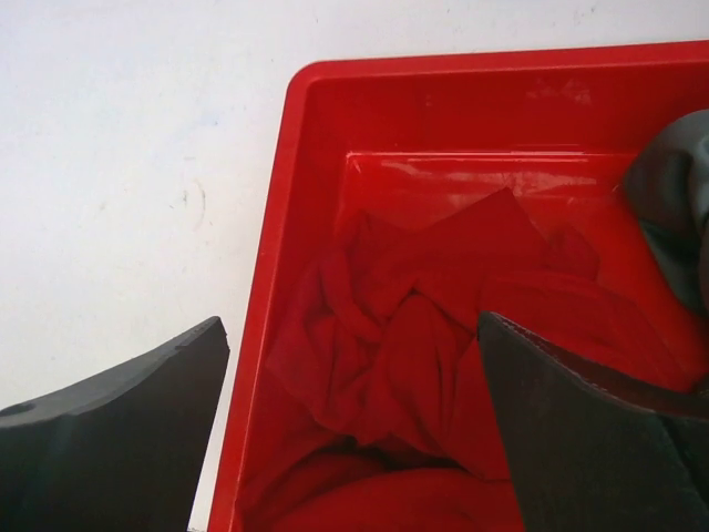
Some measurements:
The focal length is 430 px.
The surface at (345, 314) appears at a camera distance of 235mm.
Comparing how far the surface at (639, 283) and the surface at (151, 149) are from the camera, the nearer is the surface at (639, 283).
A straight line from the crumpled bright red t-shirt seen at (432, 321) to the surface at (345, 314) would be 47mm long.
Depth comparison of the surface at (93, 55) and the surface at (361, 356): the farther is the surface at (93, 55).
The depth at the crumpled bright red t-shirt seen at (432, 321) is 228mm.
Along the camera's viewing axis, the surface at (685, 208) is 228mm out.
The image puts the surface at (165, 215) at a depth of 362mm.
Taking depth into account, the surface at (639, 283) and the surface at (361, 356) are 177mm apart.
